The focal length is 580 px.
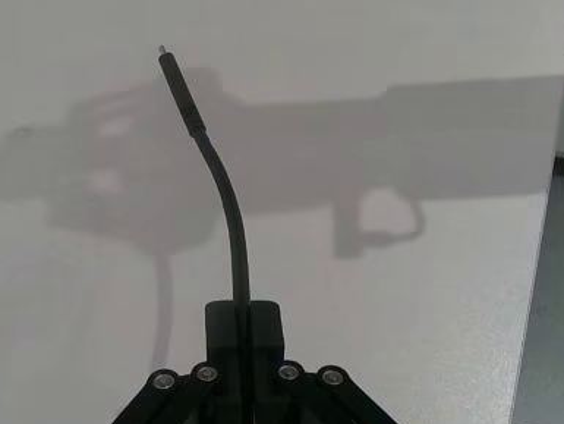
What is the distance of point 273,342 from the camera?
0.512ft

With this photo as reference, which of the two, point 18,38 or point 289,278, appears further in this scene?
point 18,38

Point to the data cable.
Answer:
(232, 217)

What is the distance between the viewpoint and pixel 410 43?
308 millimetres

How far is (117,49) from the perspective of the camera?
0.305 meters

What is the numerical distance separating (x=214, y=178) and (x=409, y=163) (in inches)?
3.44

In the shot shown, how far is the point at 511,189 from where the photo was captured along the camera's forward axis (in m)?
0.261

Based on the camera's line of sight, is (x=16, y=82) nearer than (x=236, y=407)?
No

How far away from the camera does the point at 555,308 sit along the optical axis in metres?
1.168

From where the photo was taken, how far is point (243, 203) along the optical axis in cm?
25.3

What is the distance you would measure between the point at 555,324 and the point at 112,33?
3.561ft

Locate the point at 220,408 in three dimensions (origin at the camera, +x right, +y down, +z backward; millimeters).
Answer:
(-15, 49, -141)

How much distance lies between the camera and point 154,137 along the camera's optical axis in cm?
27.3

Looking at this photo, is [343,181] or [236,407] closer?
[236,407]

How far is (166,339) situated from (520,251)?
148mm

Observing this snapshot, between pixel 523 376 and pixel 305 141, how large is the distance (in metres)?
0.974

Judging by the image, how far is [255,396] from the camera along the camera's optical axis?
14.5 centimetres

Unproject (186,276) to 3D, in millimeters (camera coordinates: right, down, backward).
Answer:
(-39, 26, -233)
